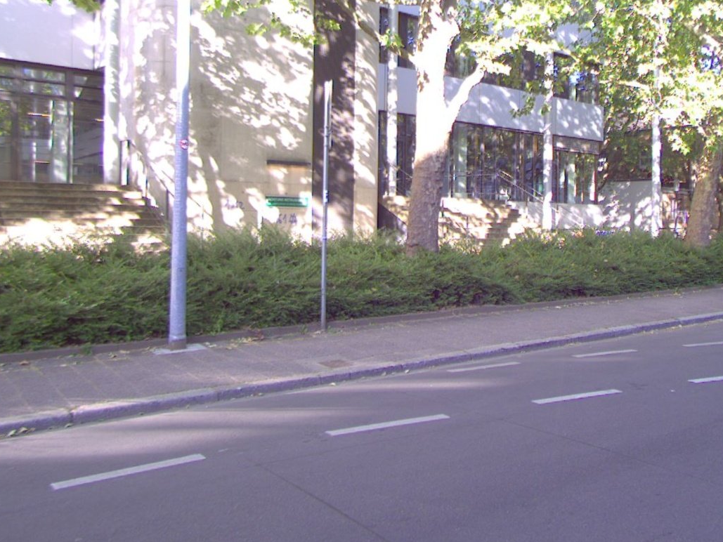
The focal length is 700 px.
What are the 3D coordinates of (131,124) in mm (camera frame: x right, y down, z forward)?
(-5557, -3439, 17262)

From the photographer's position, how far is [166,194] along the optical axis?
1670 cm

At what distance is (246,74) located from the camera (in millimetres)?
17354

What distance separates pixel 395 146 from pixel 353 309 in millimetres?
12187

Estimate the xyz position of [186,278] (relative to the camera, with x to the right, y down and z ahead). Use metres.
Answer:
(-2.16, 0.08, 8.95)

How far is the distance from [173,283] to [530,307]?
617 cm

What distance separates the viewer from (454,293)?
11058 millimetres

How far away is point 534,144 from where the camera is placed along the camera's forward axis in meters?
35.8

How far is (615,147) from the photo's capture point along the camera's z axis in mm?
42910

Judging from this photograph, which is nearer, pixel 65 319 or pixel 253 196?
pixel 65 319

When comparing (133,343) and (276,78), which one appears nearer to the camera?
(133,343)

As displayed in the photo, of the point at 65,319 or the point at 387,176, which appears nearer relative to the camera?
the point at 65,319

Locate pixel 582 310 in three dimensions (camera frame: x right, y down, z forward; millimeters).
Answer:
(3732, 648, 11581)

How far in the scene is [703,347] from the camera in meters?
8.72

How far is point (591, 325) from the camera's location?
1022cm

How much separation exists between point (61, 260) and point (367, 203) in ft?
38.3

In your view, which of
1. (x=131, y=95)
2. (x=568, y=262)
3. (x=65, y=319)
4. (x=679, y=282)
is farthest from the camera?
(x=131, y=95)

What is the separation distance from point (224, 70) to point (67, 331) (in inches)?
415

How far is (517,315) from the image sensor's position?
10884mm

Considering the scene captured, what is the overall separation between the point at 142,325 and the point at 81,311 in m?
0.66

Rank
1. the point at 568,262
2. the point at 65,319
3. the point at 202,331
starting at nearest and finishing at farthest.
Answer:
the point at 65,319 < the point at 202,331 < the point at 568,262

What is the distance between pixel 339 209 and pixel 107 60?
6.69 metres

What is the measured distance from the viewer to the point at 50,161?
20589mm
